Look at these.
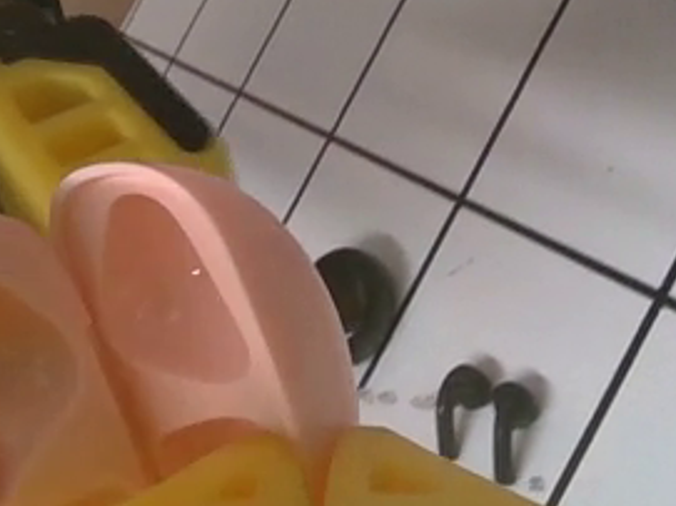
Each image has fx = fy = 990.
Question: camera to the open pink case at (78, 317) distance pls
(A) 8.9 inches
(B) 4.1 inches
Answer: B

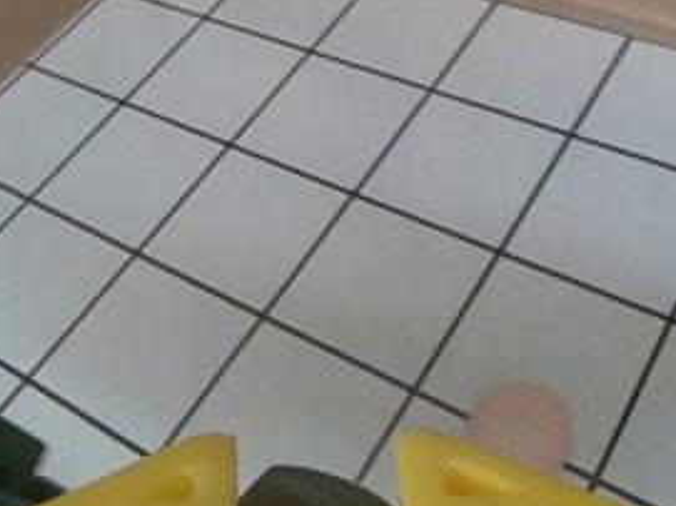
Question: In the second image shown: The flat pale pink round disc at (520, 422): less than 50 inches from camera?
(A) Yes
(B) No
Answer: A

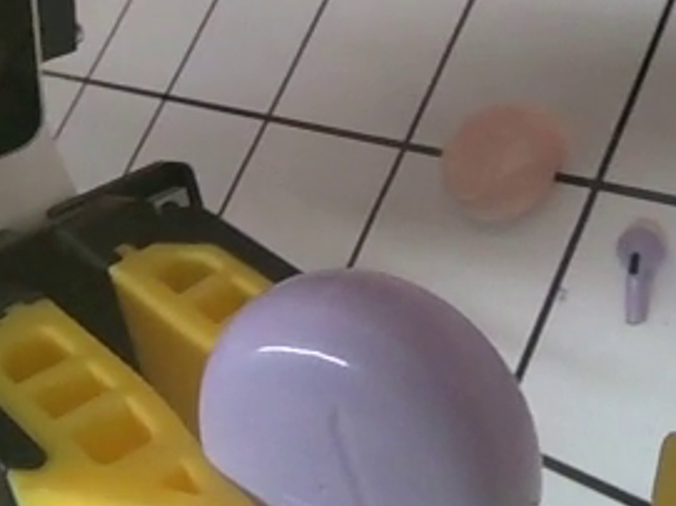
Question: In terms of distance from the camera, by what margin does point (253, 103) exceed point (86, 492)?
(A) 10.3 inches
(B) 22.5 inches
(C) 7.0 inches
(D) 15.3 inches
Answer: D

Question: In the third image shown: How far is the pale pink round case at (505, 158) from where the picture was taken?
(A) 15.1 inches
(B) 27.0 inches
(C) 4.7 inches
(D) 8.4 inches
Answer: A

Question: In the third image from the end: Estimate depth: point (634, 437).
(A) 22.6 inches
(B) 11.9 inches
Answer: B

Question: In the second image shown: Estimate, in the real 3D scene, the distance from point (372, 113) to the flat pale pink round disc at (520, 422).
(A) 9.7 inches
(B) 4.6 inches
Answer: A

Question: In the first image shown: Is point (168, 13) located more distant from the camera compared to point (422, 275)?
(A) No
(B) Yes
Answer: B

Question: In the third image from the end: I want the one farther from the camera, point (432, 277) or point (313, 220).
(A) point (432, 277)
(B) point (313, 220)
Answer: B

